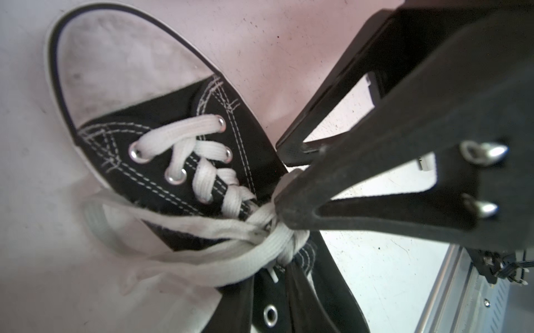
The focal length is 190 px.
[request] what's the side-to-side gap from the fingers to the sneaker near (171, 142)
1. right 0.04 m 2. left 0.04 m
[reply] 2
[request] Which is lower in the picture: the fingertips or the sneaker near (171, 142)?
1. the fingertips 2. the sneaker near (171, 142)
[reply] 1
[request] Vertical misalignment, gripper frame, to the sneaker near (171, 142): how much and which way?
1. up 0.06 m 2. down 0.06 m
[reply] 1
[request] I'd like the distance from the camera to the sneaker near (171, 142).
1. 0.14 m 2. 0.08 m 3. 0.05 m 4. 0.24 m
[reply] 2
